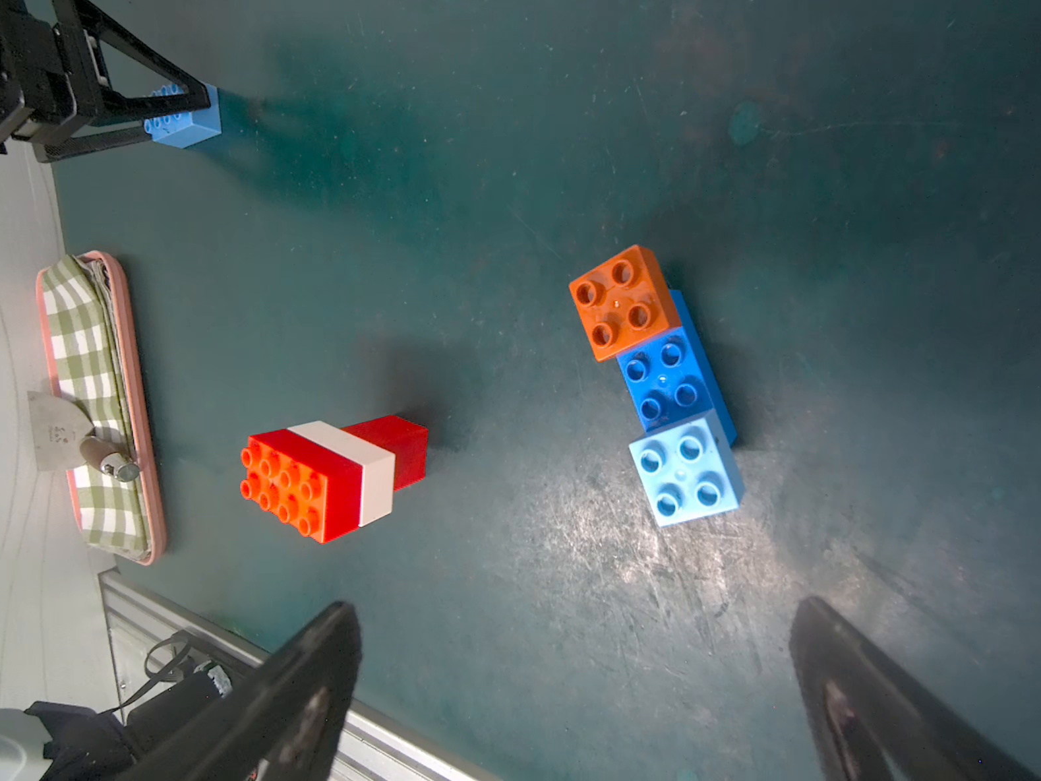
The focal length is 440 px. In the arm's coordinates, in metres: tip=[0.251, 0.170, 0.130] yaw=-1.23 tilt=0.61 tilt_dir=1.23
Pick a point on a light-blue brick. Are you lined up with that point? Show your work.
Light-blue brick: at (685, 469)
Spot straight below the gripper: (664, 509)
Gap right in the picture: about 0.007 m
Gap up in the picture: about 0.014 m
Picture right, in the arm's axes = (cos(yaw), sin(yaw)) = (cos(-1.23), sin(-1.23)) = (0.334, -0.942)
Picture up, in the arm's axes = (-sin(yaw), cos(yaw)) = (0.942, 0.334)
Move = gap right * picture right + gap up * picture up = 0.007 * (0.334, -0.942) + 0.014 * (0.942, 0.334) = (0.016, -0.002) m
Target = tip + move = (0.251, 0.170) + (0.016, -0.002) = (0.267, 0.168) m
Distance to move = sqrt(0.016^2 + (-0.002)^2) = 0.016 m
Lined up (within 0.02 m)? 0.016 < 0.02, so yes
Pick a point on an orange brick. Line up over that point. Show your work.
Orange brick: at (618, 301)
Spot straight below the gripper: (664, 509)
Gap right in the picture: about -0.020 m
Gap up in the picture: about 0.072 m
Picture right, in the arm's axes = (cos(yaw), sin(yaw)) = (cos(-1.23), sin(-1.23)) = (0.334, -0.942)
Picture up, in the arm's axes = (-sin(yaw), cos(yaw)) = (0.942, 0.334)
Move = gap right * picture right + gap up * picture up = -0.020 * (0.334, -0.942) + 0.072 * (0.942, 0.334) = (0.061, 0.043) m
Target = tip + move = (0.251, 0.170) + (0.061, 0.043) = (0.312, 0.213) m
Distance to move = sqrt(0.061^2 + 0.043^2) = 0.075 m
Already lined up (within 0.02 m)? 0.075 >= 0.02, so no
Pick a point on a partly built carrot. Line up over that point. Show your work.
Partly built carrot: at (334, 469)
Spot straight below the gripper: (664, 509)
Gap right in the picture: about -0.151 m
Gap up in the picture: about -0.001 m
Picture right, in the arm's axes = (cos(yaw), sin(yaw)) = (cos(-1.23), sin(-1.23)) = (0.334, -0.942)
Picture up, in the arm's axes = (-sin(yaw), cos(yaw)) = (0.942, 0.334)
Move = gap right * picture right + gap up * picture up = -0.151 * (0.334, -0.942) + (-0.001) * (0.942, 0.334) = (-0.051, 0.142) m
Target = tip + move = (0.251, 0.170) + (-0.051, 0.142) = (0.200, 0.312) m
Distance to move = sqrt((-0.051)^2 + 0.142^2) = 0.151 m
Already lined up (within 0.02 m)? 0.151 >= 0.02, so no
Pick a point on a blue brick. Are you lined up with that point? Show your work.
Blue brick: at (669, 380)
Spot straight below the gripper: (664, 509)
Gap right in the picture: about -0.005 m
Gap up in the picture: about 0.043 m
Picture right, in the arm's axes = (cos(yaw), sin(yaw)) = (cos(-1.23), sin(-1.23)) = (0.334, -0.942)
Picture up, in the arm's axes = (-sin(yaw), cos(yaw)) = (0.942, 0.334)
Move = gap right * picture right + gap up * picture up = -0.005 * (0.334, -0.942) + 0.043 * (0.942, 0.334) = (0.039, 0.019) m
Target = tip + move = (0.251, 0.170) + (0.039, 0.019) = (0.290, 0.189) m
Distance to move = sqrt(0.039^2 + 0.019^2) = 0.043 m
Lined up (within 0.02 m)? 0.043 >= 0.02, so no
